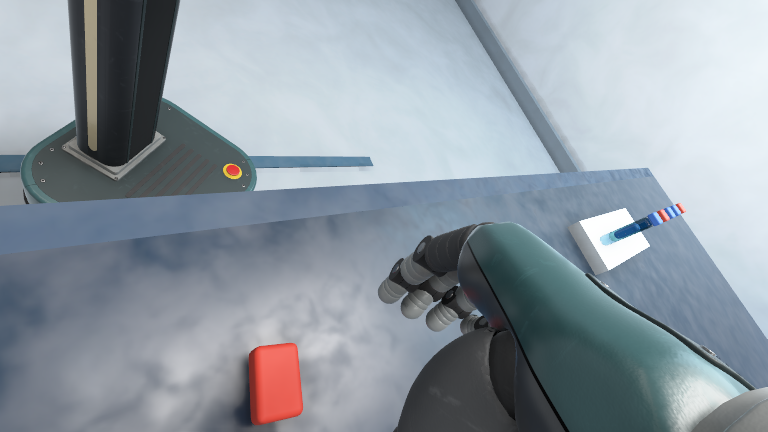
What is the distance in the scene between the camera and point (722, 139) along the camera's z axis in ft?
7.35

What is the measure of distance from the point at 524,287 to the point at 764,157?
9.816ft

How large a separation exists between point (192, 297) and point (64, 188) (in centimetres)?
68.8

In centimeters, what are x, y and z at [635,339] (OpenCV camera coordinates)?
(4.9, 2.4, 7.1)

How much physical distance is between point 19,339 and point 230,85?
1.39 m

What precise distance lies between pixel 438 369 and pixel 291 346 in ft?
0.69

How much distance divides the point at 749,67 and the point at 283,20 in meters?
2.66

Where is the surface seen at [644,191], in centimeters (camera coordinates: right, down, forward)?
(80.1, -7.5, 111.7)

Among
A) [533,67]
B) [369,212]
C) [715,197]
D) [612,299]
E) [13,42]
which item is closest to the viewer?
[612,299]

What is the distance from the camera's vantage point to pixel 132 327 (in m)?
0.25

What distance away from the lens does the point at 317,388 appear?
11.73 inches

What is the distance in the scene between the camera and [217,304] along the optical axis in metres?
0.29

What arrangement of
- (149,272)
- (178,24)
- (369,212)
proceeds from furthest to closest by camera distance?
(178,24) → (369,212) → (149,272)

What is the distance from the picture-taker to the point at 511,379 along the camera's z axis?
0.09 meters

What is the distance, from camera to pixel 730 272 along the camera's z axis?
2.28 metres

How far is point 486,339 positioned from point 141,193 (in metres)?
0.92

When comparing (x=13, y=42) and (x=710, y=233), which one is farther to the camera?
(x=710, y=233)

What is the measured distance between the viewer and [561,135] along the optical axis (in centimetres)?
294.8

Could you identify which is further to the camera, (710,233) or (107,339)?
(710,233)

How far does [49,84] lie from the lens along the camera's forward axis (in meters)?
1.05

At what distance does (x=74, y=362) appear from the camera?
0.736 feet

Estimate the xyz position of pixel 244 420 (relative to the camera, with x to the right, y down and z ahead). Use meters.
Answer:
(-0.100, 0.146, 0.259)
